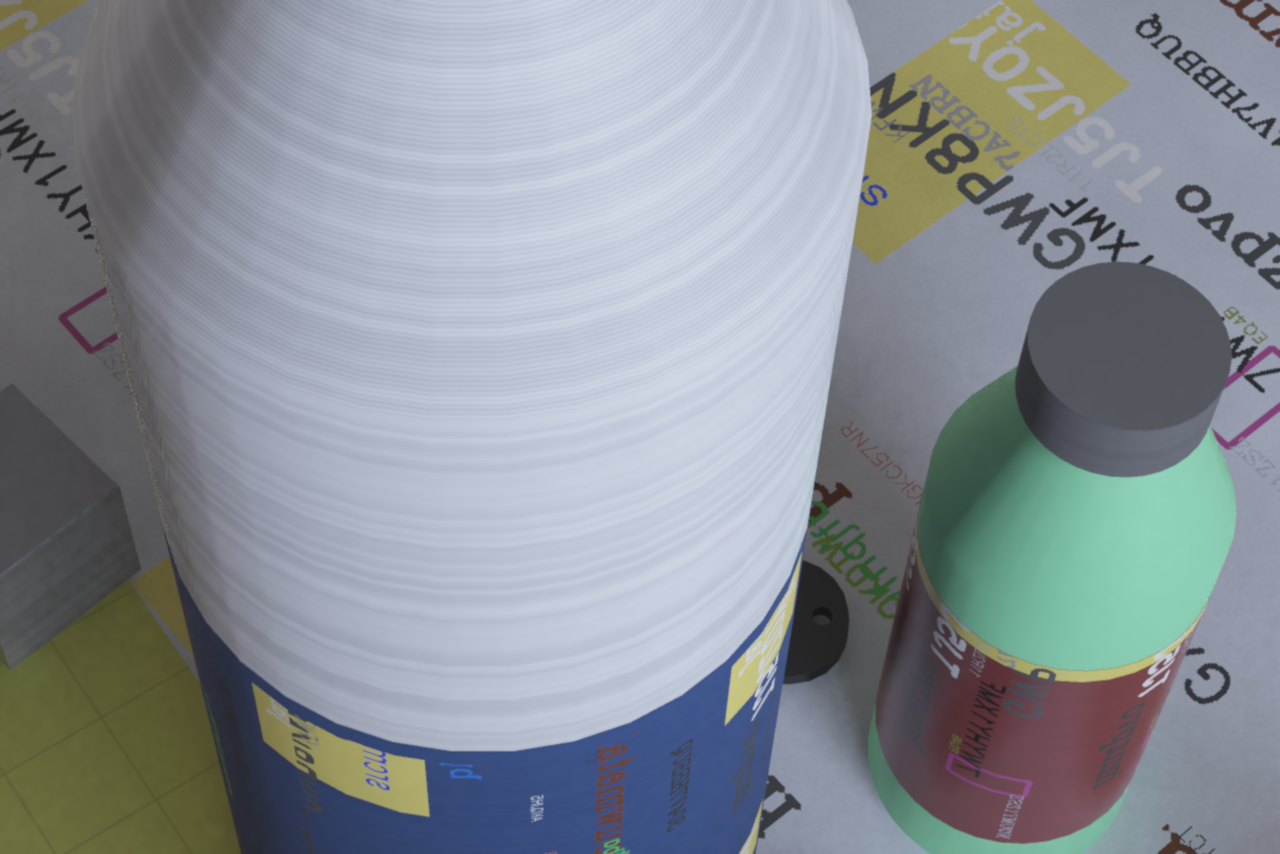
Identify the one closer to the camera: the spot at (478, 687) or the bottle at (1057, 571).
the spot at (478, 687)
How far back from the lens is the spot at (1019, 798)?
47.3 centimeters
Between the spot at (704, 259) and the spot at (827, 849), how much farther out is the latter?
22.8 centimeters
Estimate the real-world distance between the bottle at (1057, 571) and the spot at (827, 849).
10.9 centimeters
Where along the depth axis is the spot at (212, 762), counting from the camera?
50.9 centimeters
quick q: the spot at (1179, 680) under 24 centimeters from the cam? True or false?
false
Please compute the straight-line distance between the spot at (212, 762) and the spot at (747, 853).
12.4 centimeters
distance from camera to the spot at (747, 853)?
43.2 centimeters
